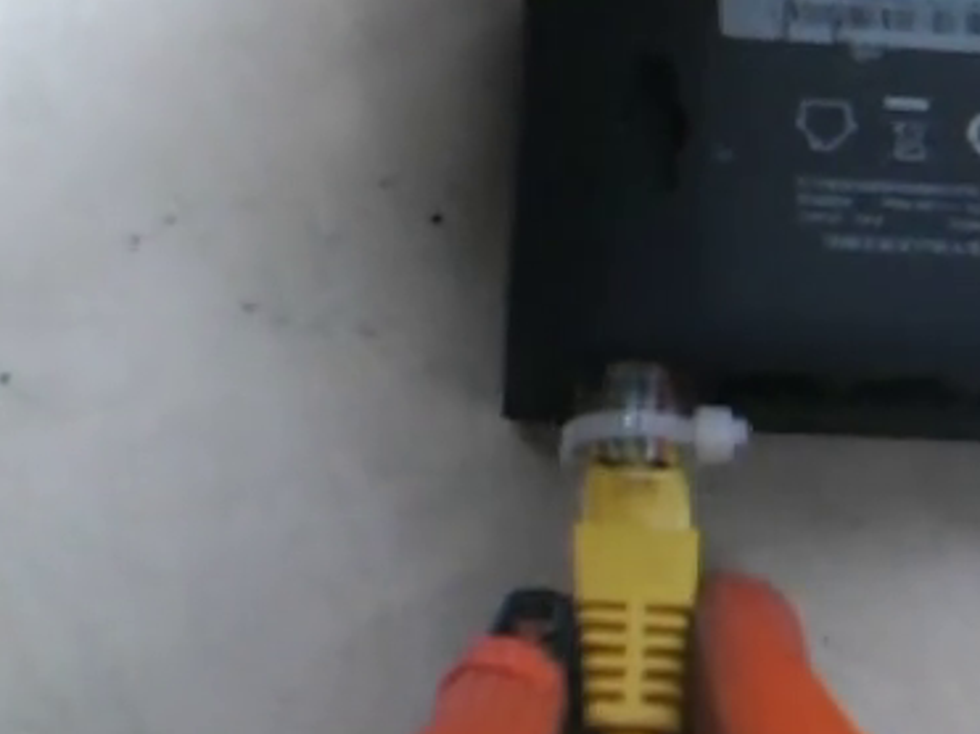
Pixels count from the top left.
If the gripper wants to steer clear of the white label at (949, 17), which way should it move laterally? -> left
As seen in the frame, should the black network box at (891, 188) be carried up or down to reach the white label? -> up
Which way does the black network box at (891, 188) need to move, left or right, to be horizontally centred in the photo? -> left
